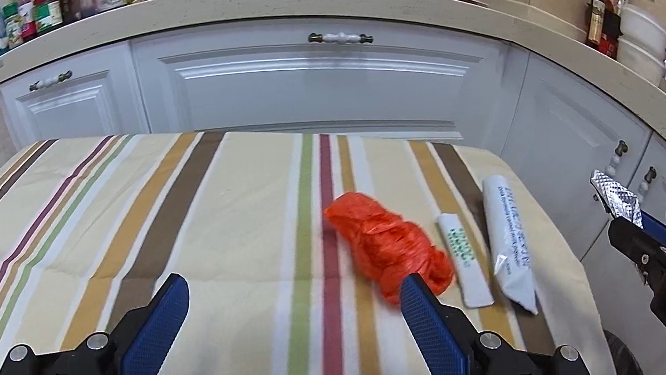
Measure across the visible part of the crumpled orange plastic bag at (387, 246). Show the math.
True size ≈ 4.7 cm
Endpoints: (360, 273), (413, 222)
Apparent size = √((413 − 360)² + (273 − 222)²) = 74 px
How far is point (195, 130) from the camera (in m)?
0.60
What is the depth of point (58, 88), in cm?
47.5
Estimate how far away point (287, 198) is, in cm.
27.2
